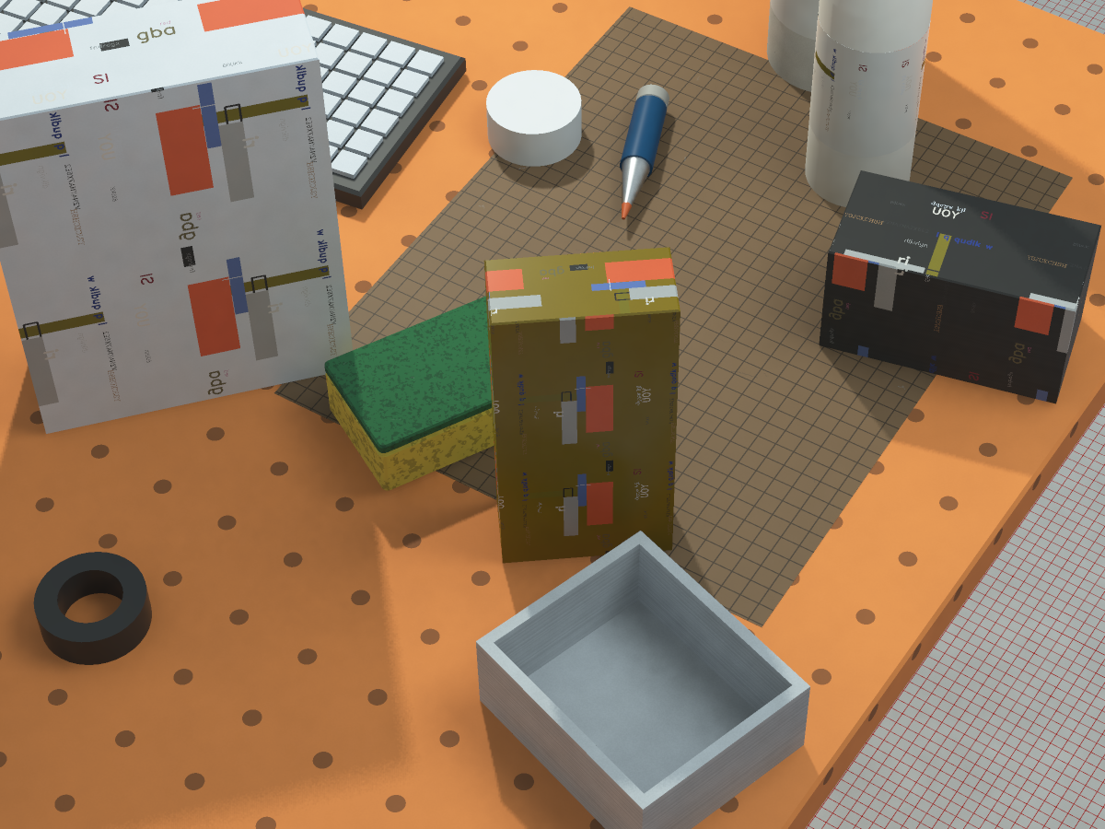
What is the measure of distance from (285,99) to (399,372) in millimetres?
169

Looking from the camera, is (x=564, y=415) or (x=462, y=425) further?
(x=462, y=425)

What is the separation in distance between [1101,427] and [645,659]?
143.1 centimetres

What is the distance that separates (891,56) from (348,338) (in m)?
0.324

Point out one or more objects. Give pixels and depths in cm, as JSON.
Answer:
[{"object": "sponge", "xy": [417, 395], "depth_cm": 124.5}, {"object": "cap", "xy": [534, 118], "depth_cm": 139.6}]

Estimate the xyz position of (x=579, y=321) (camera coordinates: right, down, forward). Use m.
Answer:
(0.012, -0.042, 1.090)

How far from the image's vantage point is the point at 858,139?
1.341m

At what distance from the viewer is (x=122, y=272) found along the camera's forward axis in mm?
1209

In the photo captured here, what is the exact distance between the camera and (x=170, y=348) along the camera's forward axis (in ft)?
4.125

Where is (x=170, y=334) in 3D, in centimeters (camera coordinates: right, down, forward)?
(-19.5, -4.1, 125.0)

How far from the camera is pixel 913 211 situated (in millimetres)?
1276

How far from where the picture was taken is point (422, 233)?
137.3 centimetres

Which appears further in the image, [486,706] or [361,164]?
[361,164]

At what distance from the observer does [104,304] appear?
1.222m

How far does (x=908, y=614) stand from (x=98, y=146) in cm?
45.0

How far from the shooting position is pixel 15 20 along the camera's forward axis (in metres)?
1.474

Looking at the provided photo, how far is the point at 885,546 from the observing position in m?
1.223

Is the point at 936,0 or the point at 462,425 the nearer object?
the point at 462,425
